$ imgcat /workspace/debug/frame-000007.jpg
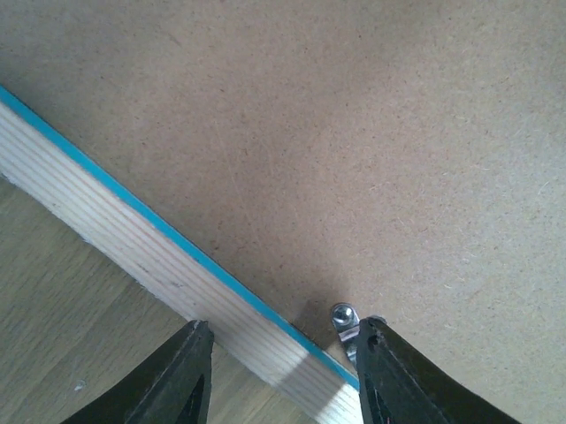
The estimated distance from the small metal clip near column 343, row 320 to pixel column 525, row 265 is 0.057 meters.
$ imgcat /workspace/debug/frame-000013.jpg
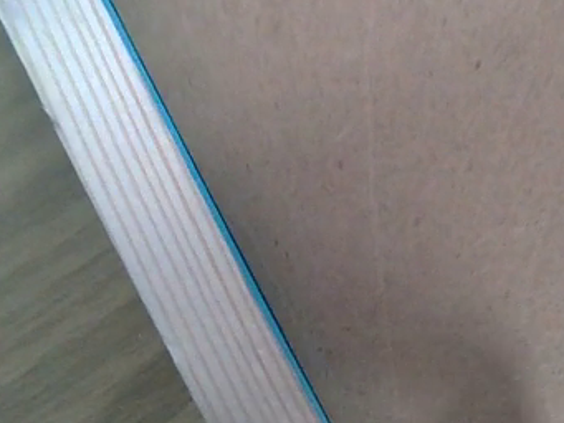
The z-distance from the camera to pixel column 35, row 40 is 0.106 meters.
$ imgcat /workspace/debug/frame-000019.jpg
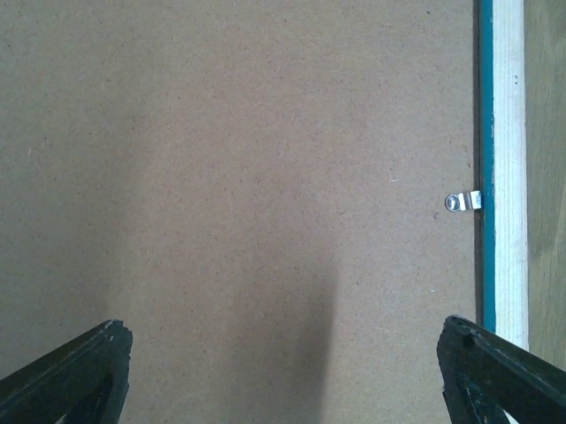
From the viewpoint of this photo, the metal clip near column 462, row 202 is 0.164 meters away.
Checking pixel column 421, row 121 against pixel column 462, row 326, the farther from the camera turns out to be pixel column 421, row 121.
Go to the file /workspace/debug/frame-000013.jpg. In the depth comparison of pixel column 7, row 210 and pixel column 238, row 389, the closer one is pixel column 238, row 389.
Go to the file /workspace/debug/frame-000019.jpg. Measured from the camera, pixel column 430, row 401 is 0.156 meters away.
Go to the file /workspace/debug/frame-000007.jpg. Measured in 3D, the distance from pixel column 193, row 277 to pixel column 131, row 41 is 0.065 meters.
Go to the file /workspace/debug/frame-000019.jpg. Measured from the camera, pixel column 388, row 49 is 0.168 meters away.
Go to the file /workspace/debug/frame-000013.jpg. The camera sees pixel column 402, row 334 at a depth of 0.114 meters.
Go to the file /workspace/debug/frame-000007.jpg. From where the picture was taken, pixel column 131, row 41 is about 0.091 meters away.
